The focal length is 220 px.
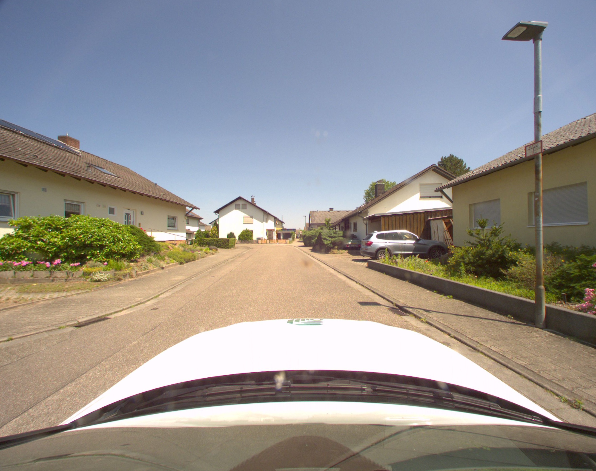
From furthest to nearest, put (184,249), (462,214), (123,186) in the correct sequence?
(184,249) → (123,186) → (462,214)

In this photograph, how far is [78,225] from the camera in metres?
7.92

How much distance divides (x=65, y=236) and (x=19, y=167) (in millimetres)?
4290

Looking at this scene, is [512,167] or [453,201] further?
[453,201]

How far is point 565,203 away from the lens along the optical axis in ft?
23.1

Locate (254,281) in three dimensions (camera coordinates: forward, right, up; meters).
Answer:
(7.55, -1.61, -1.57)

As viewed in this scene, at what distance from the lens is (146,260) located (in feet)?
33.9

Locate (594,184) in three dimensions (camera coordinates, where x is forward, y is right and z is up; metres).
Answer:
(6.21, 8.12, 1.37)

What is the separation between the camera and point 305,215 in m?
39.0

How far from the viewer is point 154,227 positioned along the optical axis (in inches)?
645

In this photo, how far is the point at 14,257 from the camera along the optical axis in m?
7.23

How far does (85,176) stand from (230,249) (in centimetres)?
1436

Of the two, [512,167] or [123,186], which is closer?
[512,167]

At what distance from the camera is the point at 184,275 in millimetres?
9046

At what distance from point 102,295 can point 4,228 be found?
6388 mm

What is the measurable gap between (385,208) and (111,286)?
1757cm

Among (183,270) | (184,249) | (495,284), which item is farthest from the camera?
(184,249)

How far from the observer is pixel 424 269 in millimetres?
7073

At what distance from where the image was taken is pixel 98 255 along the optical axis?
25.9 ft

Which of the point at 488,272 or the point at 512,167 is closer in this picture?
the point at 488,272

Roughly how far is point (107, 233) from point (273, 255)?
10899 millimetres

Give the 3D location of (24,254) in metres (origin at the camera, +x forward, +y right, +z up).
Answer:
(7.24, -9.01, -0.65)

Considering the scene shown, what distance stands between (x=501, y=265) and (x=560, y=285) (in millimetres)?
2575
